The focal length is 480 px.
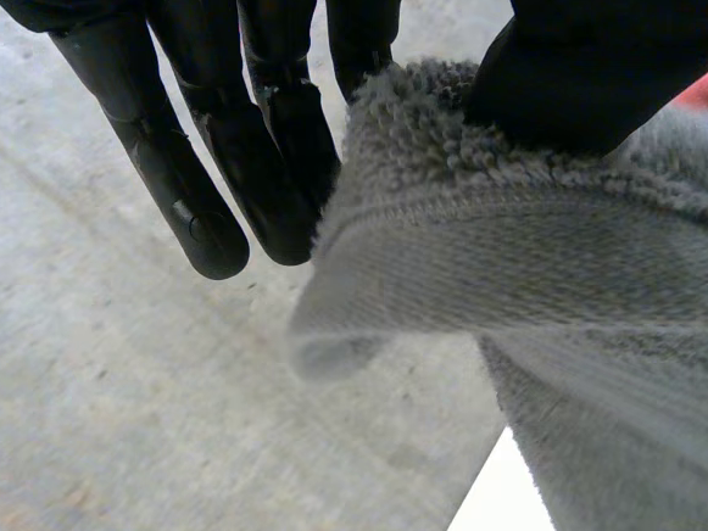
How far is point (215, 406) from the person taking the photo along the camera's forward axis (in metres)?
0.617

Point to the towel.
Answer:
[503,242]

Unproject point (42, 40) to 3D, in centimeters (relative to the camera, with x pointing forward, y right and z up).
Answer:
(68.1, -45.1, 32.6)

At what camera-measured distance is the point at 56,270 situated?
0.606 m

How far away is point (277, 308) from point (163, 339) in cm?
15.5

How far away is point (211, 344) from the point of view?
638mm

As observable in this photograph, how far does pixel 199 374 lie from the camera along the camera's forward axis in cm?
62.3

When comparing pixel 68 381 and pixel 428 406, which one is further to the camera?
pixel 428 406

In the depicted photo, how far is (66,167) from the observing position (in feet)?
2.115

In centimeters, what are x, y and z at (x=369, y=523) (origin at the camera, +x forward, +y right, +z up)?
(63.2, 2.1, -34.4)

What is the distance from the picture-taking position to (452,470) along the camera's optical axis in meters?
0.685

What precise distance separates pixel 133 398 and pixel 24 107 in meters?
0.430

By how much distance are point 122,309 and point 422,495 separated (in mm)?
478

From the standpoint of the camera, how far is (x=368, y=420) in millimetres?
670

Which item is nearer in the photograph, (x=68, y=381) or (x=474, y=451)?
(x=68, y=381)

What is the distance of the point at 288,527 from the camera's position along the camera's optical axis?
602mm

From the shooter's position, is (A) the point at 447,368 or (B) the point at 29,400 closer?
(B) the point at 29,400

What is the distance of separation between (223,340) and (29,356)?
23.1 centimetres
